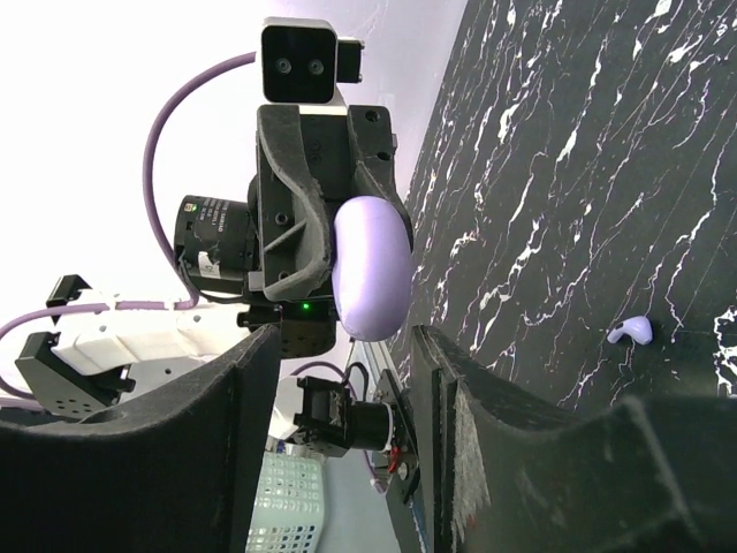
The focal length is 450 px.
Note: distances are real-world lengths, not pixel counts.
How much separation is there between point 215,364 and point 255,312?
25.8 centimetres

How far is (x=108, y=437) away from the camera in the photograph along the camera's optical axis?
4.8 centimetres

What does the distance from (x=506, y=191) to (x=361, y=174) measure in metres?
0.283

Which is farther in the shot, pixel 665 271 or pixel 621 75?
pixel 621 75

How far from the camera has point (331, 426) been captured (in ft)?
1.794

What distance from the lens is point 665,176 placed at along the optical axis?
0.908 feet

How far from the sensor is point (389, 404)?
610 mm

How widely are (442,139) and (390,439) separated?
0.421m

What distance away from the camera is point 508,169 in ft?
1.511

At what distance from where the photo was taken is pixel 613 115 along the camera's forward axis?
33.1 centimetres

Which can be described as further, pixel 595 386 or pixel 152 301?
pixel 152 301

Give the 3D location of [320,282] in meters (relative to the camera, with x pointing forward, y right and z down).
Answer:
(0.181, -0.019, 0.001)

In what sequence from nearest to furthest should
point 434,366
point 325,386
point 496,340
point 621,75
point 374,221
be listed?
point 434,366, point 374,221, point 621,75, point 496,340, point 325,386

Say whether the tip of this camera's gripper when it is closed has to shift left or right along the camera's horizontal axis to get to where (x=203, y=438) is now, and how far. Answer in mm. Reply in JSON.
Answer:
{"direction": "left", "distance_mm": 19}

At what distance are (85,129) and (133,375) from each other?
440 mm

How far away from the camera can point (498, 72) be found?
524 millimetres

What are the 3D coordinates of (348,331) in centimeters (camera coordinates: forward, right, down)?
(15.1, -0.7, 1.7)

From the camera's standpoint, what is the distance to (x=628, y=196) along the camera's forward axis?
0.303 meters

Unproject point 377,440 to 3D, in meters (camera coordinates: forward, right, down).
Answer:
(0.579, 0.010, 0.205)

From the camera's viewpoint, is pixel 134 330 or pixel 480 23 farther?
pixel 480 23

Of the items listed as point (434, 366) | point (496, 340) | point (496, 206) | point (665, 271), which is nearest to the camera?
point (434, 366)

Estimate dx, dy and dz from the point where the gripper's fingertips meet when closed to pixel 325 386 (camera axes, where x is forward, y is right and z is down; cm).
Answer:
(42.1, -4.7, 11.6)

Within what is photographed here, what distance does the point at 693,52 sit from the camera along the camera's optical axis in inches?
10.81

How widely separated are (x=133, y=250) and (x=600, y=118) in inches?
28.01

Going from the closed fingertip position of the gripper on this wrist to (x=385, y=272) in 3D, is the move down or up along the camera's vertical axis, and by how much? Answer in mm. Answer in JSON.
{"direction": "up", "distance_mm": 19}

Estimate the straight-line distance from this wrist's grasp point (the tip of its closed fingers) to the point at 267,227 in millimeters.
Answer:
95

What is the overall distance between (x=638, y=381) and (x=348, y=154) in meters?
0.215
